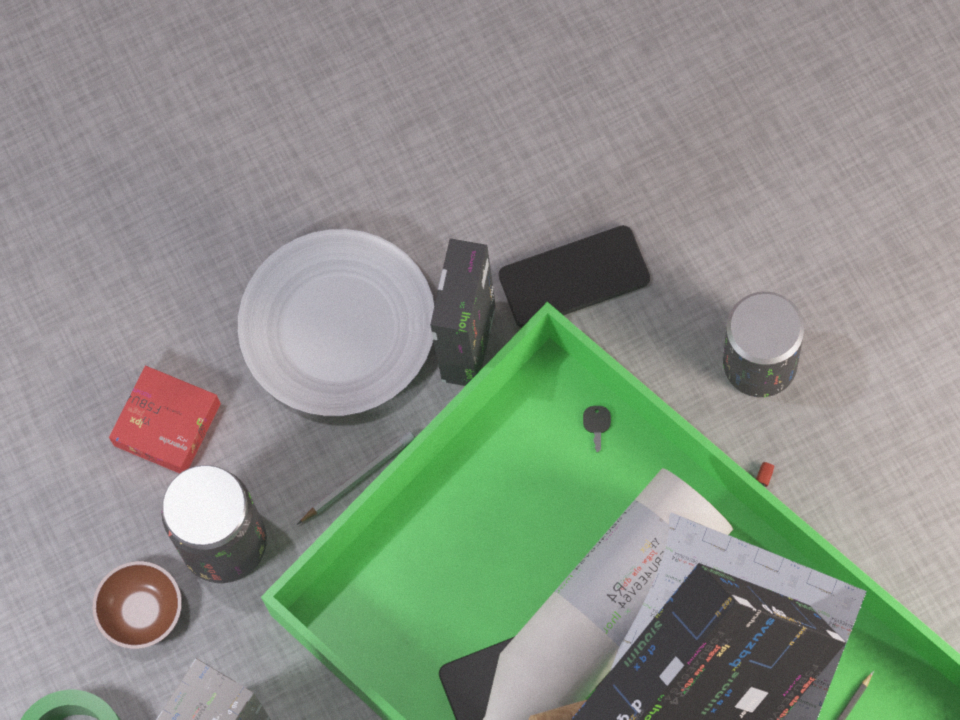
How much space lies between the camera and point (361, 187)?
274.8cm

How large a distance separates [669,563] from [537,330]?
28.7 centimetres

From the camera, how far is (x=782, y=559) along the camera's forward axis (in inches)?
95.48

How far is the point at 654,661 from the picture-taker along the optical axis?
89.21 inches

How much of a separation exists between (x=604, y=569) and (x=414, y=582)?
8.45 inches

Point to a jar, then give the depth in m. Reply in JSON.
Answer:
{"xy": [214, 524], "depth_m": 2.500}

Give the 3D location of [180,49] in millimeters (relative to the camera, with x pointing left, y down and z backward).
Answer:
(314, -326, -2810)

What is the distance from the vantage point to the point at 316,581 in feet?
8.567

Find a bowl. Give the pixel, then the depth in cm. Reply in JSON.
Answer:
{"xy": [136, 604], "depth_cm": 261.2}

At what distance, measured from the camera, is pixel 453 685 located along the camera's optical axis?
2562 millimetres

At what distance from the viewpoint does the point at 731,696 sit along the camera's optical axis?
2.318 metres

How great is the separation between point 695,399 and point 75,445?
61.9 cm

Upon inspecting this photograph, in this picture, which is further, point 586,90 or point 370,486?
point 586,90

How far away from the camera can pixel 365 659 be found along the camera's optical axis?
2583mm

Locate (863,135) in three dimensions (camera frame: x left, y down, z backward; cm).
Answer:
(-39.2, -22.9, -273.8)

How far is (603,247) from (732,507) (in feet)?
0.980

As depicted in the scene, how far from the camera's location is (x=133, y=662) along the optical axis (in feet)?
8.522

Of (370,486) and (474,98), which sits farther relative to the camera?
(474,98)
